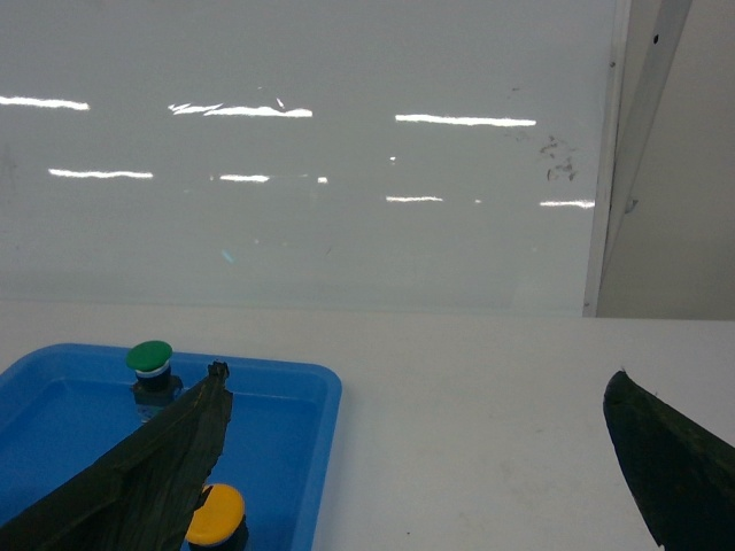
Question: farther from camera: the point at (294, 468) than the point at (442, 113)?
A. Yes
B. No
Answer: B.

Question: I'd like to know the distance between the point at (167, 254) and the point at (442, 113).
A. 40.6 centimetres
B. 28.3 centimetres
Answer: A.

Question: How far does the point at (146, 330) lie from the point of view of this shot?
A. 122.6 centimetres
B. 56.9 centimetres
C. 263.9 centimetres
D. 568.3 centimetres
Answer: B.

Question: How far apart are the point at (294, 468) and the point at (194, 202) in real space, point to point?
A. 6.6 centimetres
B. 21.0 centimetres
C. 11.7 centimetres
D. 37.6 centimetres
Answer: D.

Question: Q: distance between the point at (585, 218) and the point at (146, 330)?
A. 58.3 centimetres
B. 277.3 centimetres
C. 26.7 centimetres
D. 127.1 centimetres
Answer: A.

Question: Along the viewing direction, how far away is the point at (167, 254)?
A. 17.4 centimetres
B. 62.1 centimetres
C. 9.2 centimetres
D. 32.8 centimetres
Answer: B.

